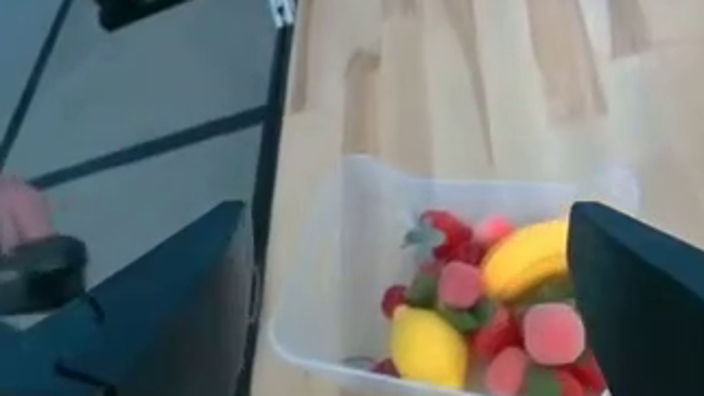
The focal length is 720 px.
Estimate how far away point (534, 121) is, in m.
0.53
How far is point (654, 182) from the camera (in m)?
0.46
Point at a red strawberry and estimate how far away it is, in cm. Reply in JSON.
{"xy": [396, 296], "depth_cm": 45.8}
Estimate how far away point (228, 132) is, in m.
2.05
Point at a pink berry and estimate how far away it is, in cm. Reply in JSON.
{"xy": [552, 324], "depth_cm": 37.6}
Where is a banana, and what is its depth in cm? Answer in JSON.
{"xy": [528, 259], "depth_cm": 42.2}
